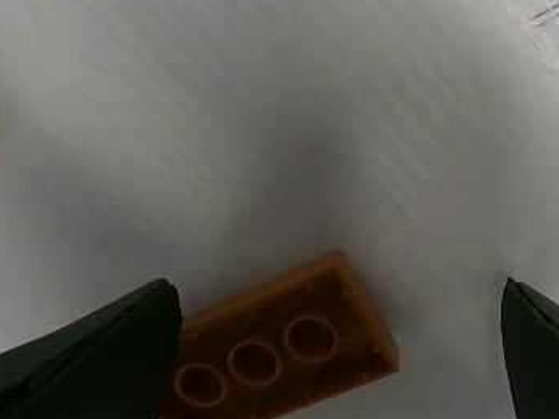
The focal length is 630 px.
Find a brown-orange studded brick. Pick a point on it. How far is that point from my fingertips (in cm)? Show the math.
Where the fingertips would meet: at (339, 297), depth ≈ 14.9 cm
Brown-orange studded brick: at (303, 339), depth ≈ 15.6 cm
Forward = object depth - fingertip depth = 15.6 - 14.9 = 0.7 cm
Right of the fingertips ≈ -0.9 cm
Down from the fingertips ≈ 1.1 cm
Straight-line distance = sqrt(forward^2 + right^2 + down^2) = sqrt(0.7^2 + (-0.9)^2 + 1.1^2) = 1.6 cm
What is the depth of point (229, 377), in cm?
16.0
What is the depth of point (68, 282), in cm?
16.1
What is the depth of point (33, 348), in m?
0.101
